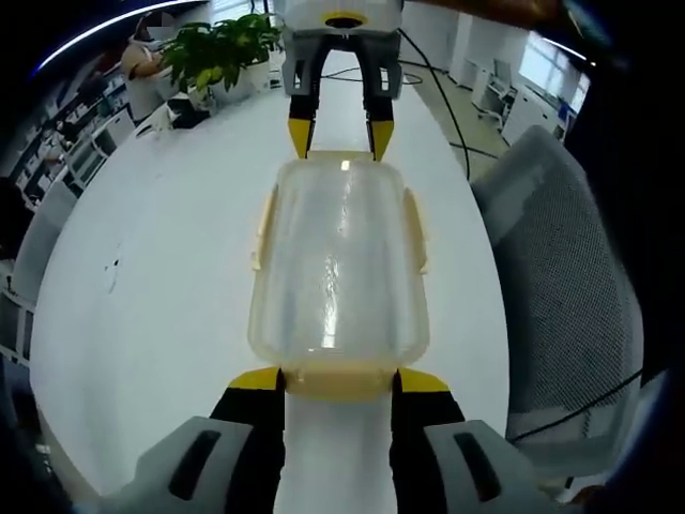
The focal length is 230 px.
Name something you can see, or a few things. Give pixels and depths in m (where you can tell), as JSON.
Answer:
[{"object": "grey mesh chair", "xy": [557, 268]}, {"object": "potted plant", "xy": [219, 53]}, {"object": "white table", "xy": [162, 280], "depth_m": 0.232}, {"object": "clear plastic container", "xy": [340, 262]}]

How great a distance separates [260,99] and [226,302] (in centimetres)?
58.4

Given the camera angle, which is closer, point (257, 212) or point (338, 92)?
point (257, 212)

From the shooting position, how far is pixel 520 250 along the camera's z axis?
0.816 feet

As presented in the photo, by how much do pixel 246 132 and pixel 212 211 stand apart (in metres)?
0.228

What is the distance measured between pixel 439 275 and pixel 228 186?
32.2 cm

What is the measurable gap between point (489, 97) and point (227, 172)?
12.294ft

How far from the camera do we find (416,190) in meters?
0.305

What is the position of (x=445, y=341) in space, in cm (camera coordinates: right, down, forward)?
(10.9, 7.9, 20.7)

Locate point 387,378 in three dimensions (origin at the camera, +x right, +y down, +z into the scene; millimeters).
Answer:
(25, 58, 104)

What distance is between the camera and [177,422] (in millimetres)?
153

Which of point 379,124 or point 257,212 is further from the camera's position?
point 257,212

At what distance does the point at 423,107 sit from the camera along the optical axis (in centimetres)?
46.8

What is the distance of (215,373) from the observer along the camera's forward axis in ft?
0.612

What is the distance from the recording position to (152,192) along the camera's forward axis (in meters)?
0.317

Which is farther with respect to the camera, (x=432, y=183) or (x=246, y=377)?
(x=432, y=183)

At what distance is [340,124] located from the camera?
0.394 meters

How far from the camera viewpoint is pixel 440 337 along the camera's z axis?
8.21 inches
